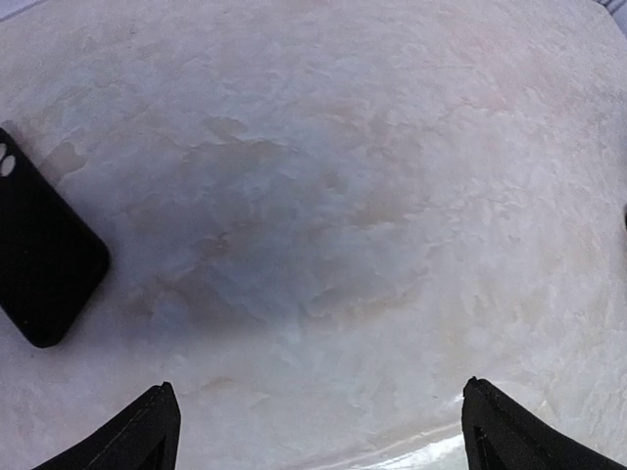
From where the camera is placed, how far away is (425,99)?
225mm

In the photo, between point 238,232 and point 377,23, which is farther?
point 377,23

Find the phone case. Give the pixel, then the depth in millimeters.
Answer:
(44, 258), 160 millimeters

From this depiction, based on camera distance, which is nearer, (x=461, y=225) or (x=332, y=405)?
(x=332, y=405)

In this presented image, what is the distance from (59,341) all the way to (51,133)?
0.445ft

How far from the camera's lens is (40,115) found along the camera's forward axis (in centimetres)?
18.1

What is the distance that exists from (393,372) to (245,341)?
0.276 feet

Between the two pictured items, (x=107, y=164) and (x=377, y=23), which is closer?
(x=107, y=164)

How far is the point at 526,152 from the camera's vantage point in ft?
0.762

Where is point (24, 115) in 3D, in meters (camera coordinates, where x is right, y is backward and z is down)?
(-0.212, -0.178, -0.088)

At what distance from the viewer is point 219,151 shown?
194 mm

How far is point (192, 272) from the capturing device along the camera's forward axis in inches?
6.99

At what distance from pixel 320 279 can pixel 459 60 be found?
0.692 ft

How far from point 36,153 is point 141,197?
93 millimetres

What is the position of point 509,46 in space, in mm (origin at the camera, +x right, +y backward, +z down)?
(187, -261, -181)

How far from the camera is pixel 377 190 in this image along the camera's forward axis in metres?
0.204

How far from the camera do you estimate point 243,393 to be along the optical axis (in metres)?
0.168

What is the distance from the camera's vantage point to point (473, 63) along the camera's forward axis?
244 mm
